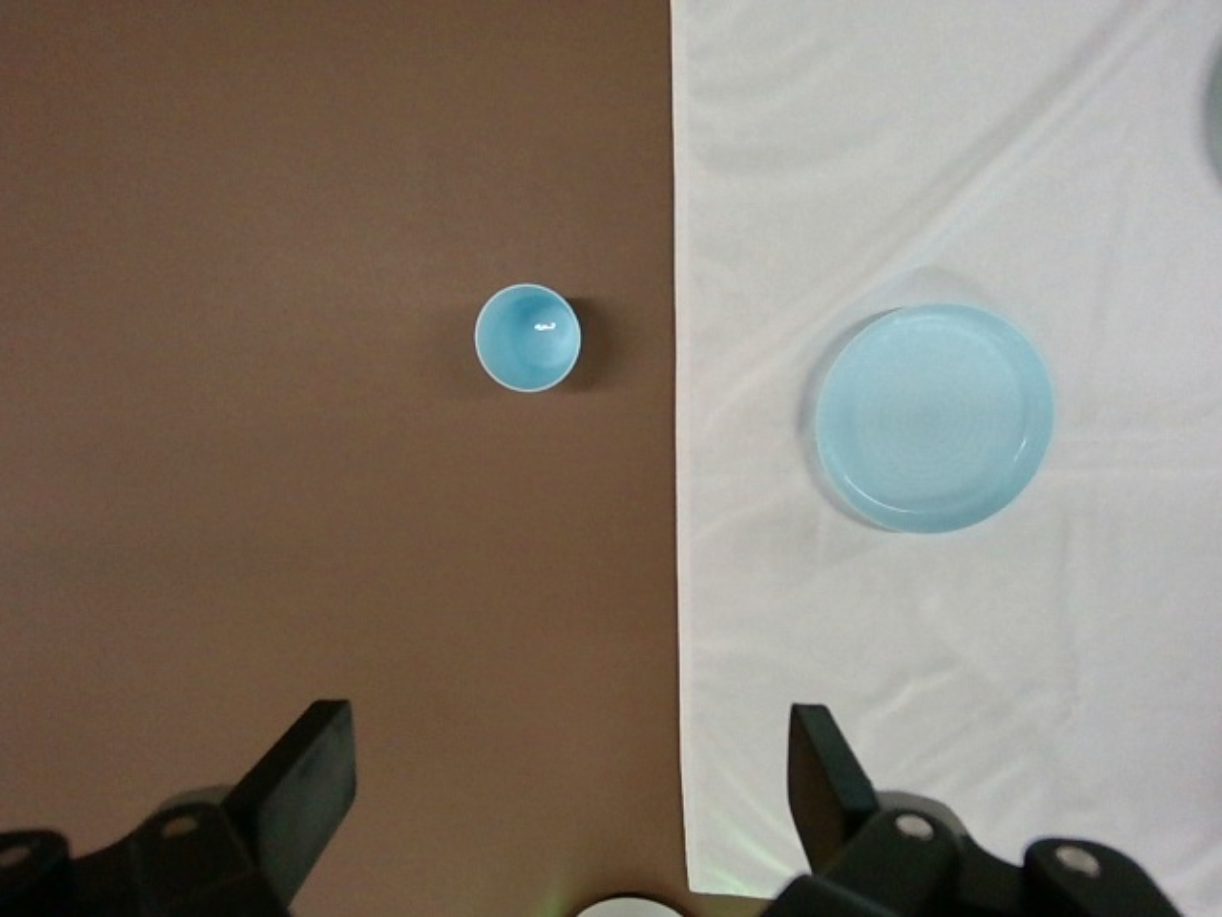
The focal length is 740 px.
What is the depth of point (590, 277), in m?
0.60
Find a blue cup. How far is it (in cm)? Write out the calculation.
Pixel: (527, 339)
Edge pixels: (527, 283), (527, 392)
Size in pixels = 392 - 283 = 109 px
Physical size ≈ 8.5 cm
Distance from the camera = focal length · physical size / size in pixels = 740 · 8.5 / 109 = 57.7 cm
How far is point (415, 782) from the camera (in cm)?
69.4
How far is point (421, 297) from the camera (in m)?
0.61
